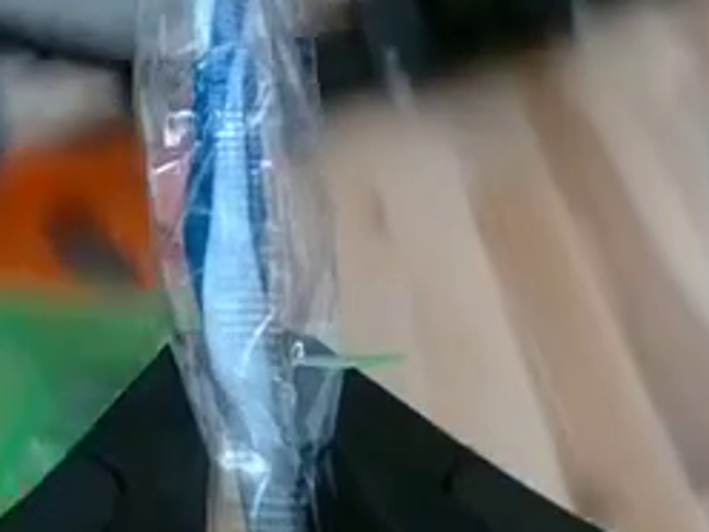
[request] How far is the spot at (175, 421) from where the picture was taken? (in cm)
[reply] 8.0
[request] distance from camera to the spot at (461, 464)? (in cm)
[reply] 7.7
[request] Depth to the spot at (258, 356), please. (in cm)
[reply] 8.8
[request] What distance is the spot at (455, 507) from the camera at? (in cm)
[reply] 7.0
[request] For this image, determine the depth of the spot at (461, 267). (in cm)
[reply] 49.3
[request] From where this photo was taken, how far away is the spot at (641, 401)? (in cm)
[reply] 42.6
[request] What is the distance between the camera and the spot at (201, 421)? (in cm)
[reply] 8.1
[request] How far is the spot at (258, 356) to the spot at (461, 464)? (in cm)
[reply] 2.1
